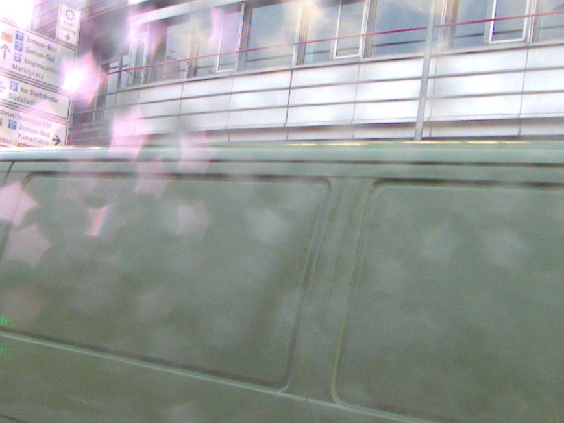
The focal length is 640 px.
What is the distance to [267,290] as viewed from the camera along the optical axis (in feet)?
4.76

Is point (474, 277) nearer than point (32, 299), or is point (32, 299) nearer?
point (474, 277)

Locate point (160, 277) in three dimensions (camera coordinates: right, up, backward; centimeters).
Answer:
(-31, -16, -161)

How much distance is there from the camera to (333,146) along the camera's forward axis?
5.70 ft

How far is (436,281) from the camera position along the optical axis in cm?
129

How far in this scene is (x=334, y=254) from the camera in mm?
1403

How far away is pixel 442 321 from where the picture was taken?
1181 mm

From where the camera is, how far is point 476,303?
4.11 feet

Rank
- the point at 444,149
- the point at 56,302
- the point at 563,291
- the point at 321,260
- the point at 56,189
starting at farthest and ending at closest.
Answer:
the point at 56,189, the point at 56,302, the point at 444,149, the point at 321,260, the point at 563,291

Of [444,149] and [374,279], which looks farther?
[444,149]

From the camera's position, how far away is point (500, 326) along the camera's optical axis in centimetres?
136

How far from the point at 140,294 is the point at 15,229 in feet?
1.90

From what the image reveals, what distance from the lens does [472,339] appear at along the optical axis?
1373 mm

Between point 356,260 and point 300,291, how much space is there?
8.9 inches

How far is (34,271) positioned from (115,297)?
481 mm

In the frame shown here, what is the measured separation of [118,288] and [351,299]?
653mm

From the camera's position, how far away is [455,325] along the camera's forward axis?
1359 millimetres

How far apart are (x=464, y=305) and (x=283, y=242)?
1.41 feet

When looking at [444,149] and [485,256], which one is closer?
[485,256]

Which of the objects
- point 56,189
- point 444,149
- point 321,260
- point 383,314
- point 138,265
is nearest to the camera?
point 383,314

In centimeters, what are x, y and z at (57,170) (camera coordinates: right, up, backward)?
(-73, 12, -206)

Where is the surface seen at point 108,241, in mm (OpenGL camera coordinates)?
(-491, -80, -1788)

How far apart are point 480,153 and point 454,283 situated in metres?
0.34
